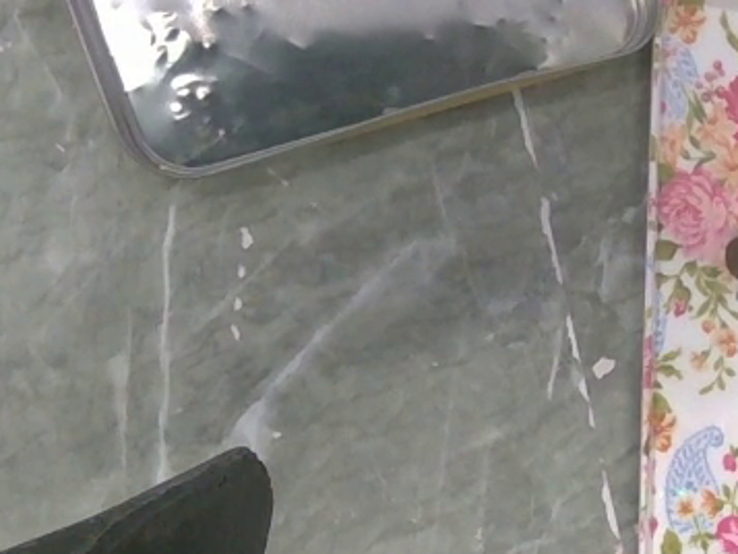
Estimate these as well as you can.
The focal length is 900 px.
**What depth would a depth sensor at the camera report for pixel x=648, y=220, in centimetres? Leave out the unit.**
31

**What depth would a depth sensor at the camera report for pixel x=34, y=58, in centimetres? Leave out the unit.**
31

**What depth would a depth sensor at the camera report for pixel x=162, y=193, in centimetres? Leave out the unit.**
30

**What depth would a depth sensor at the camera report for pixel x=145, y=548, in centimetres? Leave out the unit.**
11

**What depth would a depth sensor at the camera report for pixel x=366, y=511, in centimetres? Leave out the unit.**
30

